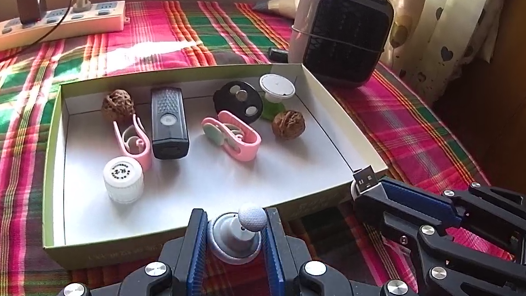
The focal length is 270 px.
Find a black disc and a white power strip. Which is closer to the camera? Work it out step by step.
Black disc: pixel (236, 101), depth ≈ 23.9 cm
White power strip: pixel (93, 24), depth ≈ 32.5 cm
Comparison: 23.9 < 32.5
Answer: black disc
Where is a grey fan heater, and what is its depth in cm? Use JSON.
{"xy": [344, 28], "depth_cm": 26.9}
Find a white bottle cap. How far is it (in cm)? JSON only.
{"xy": [123, 178], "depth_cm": 16.5}
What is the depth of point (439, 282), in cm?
7.2
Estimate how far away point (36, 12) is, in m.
0.292
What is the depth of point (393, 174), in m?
0.241
